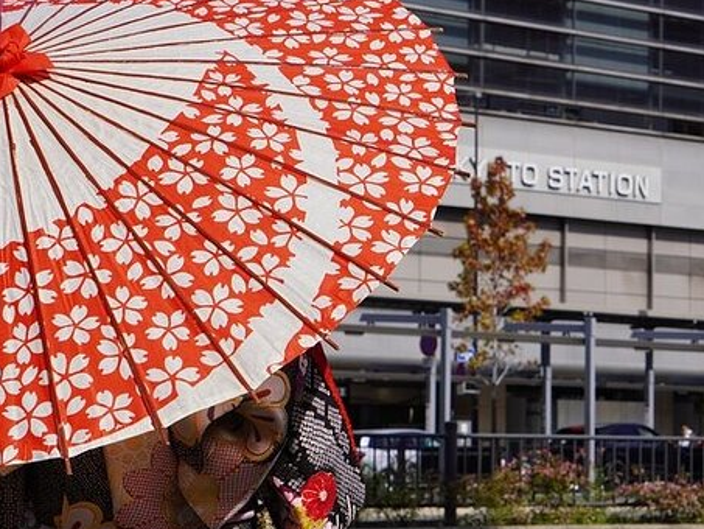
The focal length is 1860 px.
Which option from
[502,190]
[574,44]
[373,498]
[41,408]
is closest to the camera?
[41,408]

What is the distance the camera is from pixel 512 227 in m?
51.4

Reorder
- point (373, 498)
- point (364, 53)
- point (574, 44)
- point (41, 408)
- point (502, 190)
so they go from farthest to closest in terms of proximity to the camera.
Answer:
point (574, 44)
point (502, 190)
point (373, 498)
point (364, 53)
point (41, 408)

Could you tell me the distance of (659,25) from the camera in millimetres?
67885

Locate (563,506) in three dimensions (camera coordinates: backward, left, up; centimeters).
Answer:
(-1877, -214, -244)

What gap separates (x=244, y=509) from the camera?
3.67 metres

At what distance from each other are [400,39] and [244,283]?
0.92 metres

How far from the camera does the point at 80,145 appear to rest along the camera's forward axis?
362 cm

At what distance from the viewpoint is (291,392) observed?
3.66 m

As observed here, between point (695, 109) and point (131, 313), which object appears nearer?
point (131, 313)

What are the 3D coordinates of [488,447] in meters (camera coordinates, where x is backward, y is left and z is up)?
(-19.14, -1.41, -1.88)

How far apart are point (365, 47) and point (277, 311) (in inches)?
34.4

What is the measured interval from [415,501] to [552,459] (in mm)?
1851

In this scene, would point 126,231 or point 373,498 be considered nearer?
point 126,231

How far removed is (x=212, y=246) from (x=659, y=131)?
65833 millimetres

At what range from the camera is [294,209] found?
3.67m

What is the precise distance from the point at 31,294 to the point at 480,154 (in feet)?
195

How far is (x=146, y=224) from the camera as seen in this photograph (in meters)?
3.56

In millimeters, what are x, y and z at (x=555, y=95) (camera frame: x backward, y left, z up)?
(-65410, -7181, 5948)

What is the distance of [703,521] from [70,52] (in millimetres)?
15667

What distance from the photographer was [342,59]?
13.4ft

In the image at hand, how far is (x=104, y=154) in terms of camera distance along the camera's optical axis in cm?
361
